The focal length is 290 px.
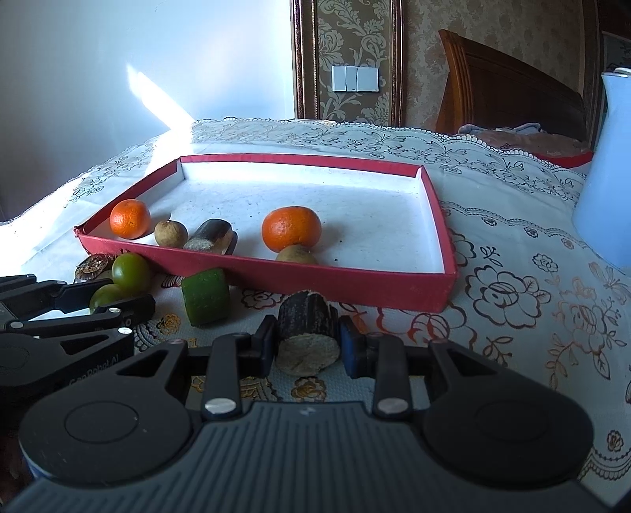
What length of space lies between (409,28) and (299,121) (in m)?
0.712

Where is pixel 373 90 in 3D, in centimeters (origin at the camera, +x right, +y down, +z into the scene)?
(23.1, -55.0, 89.3)

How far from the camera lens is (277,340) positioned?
0.400ft

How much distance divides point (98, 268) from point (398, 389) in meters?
0.231

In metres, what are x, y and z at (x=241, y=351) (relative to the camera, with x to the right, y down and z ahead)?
(-0.023, 0.035, 0.096)

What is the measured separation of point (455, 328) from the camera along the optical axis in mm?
165

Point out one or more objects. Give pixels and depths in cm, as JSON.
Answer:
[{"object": "dark cane stub", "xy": [308, 336], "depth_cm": 11.8}, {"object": "tablecloth", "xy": [513, 245], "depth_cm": 23.3}]

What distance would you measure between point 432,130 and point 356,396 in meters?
1.252

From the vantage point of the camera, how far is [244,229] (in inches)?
10.48

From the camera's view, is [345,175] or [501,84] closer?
[345,175]

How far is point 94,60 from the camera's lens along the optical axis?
0.596 metres

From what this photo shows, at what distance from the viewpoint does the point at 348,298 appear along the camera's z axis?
184mm

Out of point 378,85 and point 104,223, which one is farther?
point 378,85

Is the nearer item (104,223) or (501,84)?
(104,223)

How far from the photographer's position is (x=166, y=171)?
0.341 m

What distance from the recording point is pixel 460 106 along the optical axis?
947 millimetres

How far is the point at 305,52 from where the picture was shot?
753 millimetres

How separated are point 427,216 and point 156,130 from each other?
89.9 cm
